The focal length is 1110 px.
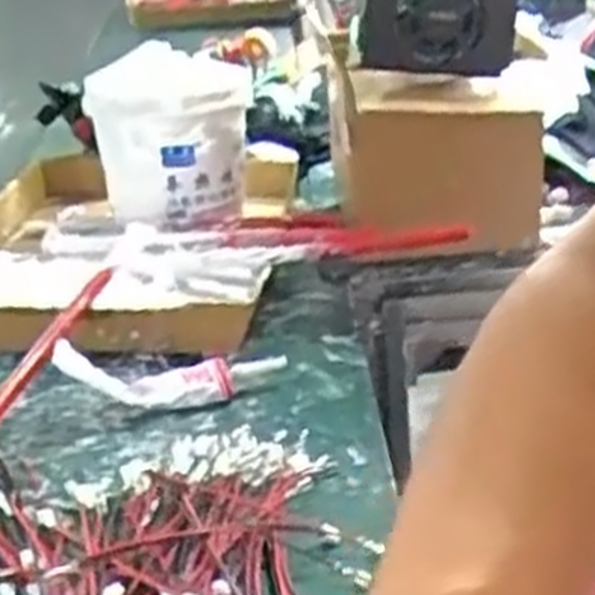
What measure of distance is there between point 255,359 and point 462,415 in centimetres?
30.7

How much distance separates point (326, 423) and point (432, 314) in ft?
0.709

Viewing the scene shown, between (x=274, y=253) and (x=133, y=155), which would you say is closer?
(x=274, y=253)

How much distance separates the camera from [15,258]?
2.860ft

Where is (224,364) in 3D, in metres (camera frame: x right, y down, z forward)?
(-0.042, 0.039, 0.650)

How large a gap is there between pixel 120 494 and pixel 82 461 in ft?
0.172

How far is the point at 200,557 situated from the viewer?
0.484 m

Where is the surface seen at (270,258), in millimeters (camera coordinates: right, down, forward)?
(-18, -27, 753)

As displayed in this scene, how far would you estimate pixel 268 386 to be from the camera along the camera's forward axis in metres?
0.650

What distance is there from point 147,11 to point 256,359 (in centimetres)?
121.2

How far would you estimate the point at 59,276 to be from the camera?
0.882 m

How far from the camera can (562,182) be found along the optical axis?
0.866 meters

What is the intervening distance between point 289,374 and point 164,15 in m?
1.241

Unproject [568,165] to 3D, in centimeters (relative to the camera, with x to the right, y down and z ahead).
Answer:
(21.2, -10.3, 85.9)

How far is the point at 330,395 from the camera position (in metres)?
0.642

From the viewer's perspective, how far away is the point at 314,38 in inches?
44.31

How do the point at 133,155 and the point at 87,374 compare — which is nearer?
the point at 87,374

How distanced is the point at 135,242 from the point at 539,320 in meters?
0.468

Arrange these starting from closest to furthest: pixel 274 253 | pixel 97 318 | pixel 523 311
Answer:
1. pixel 523 311
2. pixel 97 318
3. pixel 274 253

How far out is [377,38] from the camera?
0.696m

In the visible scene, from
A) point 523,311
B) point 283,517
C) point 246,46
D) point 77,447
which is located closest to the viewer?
point 523,311

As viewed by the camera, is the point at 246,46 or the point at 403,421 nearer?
the point at 403,421

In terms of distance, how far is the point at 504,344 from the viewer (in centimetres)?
37.8
